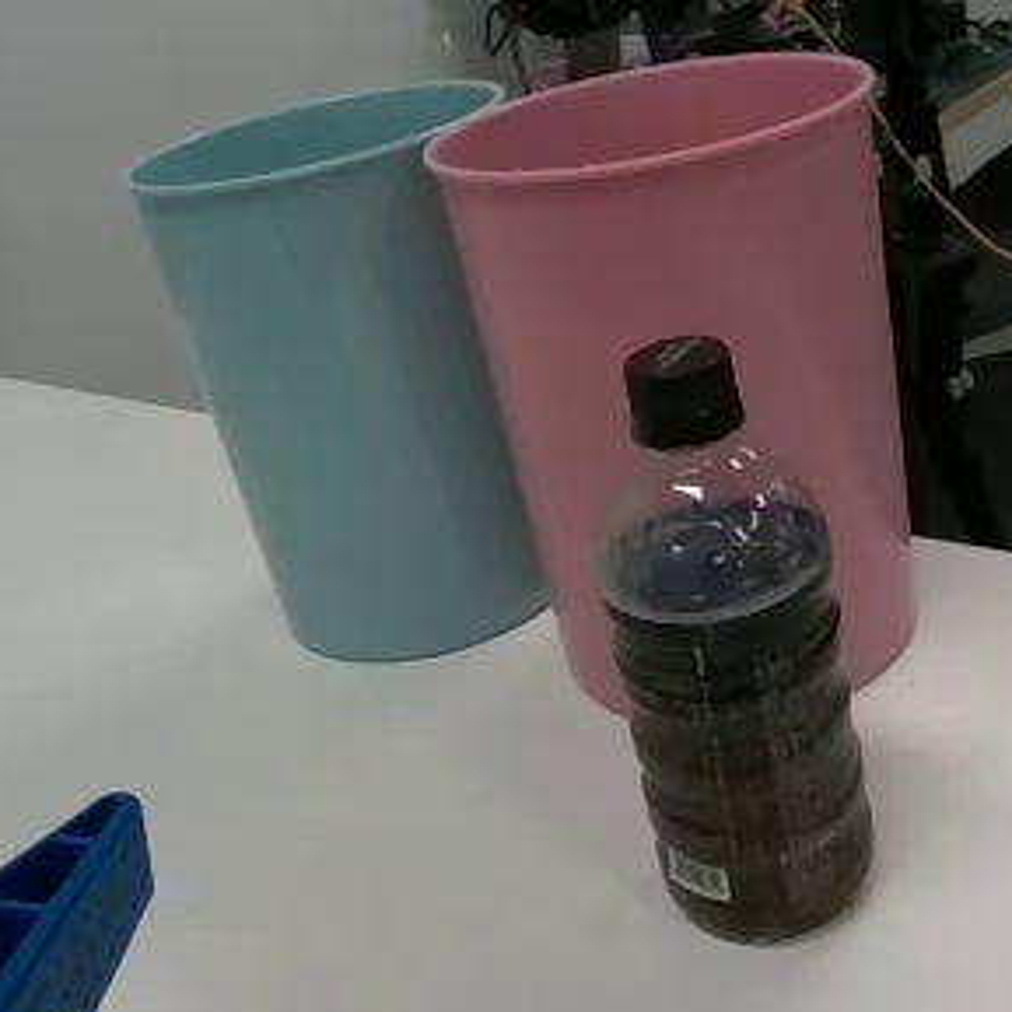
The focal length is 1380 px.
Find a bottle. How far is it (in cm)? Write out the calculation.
Pixel: (716, 586)
Edge pixels: (619, 655), (837, 623)
Span in the image = sqrt((837 - 619)**2 + (655 - 623)**2) = 220 px
Real span ~ 6.3 cm
Depth = focal length * real span / span in the image = 1380 * 6.3 / 220 = 39.5 cm
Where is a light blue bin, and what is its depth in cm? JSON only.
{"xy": [320, 292], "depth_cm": 53.2}
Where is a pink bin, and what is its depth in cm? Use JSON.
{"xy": [758, 204], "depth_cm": 43.9}
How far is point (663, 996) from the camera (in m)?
0.409
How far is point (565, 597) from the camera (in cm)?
54.0
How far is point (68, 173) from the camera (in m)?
1.729
